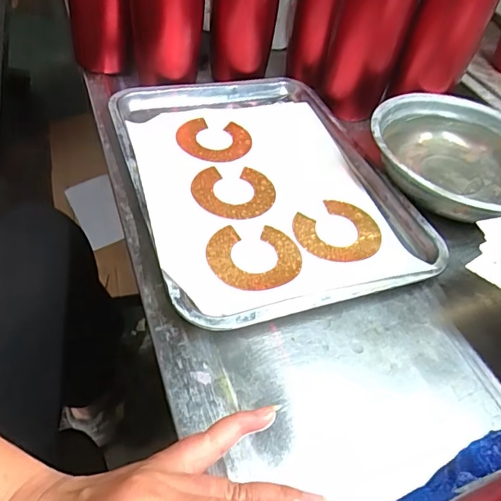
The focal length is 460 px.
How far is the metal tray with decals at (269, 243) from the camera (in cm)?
48.0
